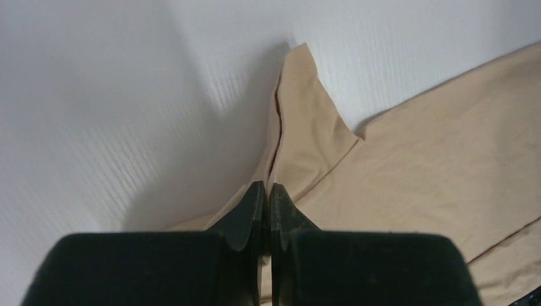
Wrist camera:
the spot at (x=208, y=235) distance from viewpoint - 3.4 cm
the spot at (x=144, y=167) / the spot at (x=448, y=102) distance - 26.9 cm
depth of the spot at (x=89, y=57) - 16.1 cm
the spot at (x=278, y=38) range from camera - 19.1 cm
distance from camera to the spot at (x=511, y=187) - 33.1 cm
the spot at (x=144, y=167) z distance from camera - 19.2 cm
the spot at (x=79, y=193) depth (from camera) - 18.5 cm
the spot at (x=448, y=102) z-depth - 25.6 cm
